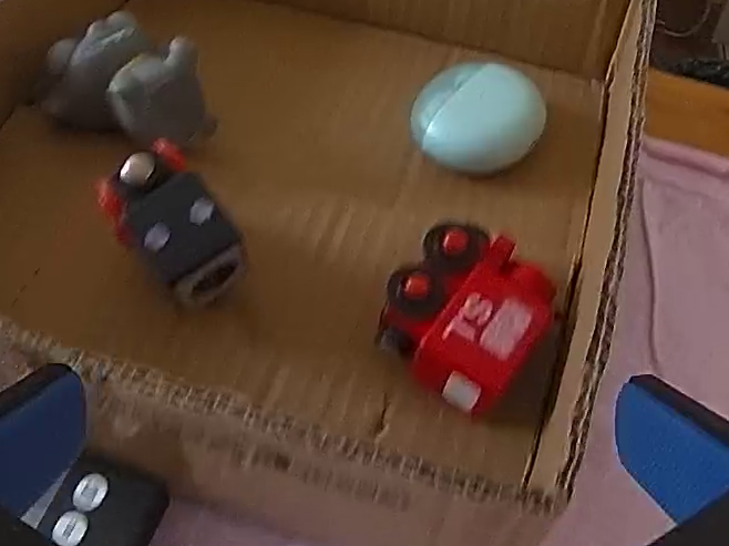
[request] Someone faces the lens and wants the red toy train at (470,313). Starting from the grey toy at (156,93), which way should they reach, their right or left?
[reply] Left
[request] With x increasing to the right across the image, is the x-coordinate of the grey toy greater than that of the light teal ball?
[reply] No
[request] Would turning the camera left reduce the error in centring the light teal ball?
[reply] No
